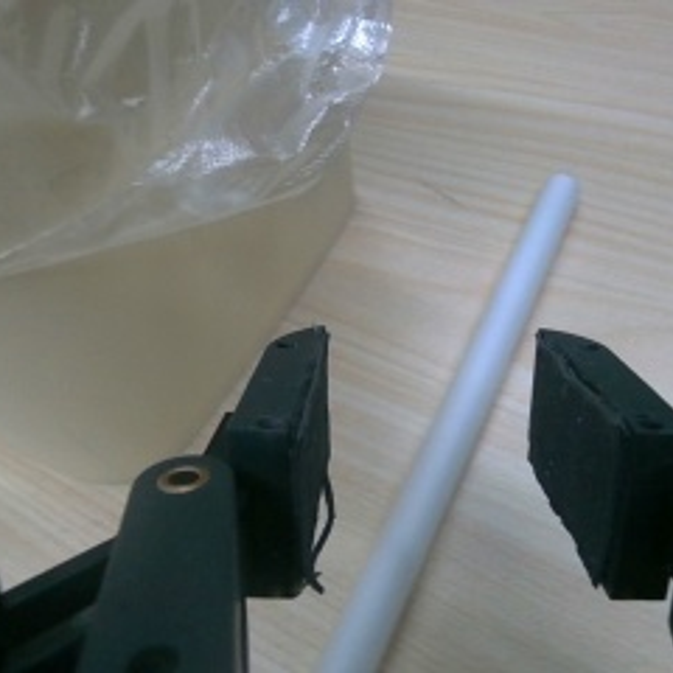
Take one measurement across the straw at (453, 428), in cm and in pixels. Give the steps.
True size ≈ 1.3 cm
Edges: (436, 420), (479, 440)
Size in the image = sqrt((479 - 436)^2 + (440 - 420)^2) = 47 px
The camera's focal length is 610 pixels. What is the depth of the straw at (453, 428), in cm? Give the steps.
Distance from the camera = focal length * true size / size in the image = 610 * 1.3 / 47 = 16.9 cm
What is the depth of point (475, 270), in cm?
19.9
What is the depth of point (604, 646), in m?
0.132
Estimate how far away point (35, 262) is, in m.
0.102
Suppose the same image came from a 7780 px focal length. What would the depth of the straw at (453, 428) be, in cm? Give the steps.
Distance from the camera = focal length * true size / size in the image = 7780 * 1.3 / 47 = 215.2 cm
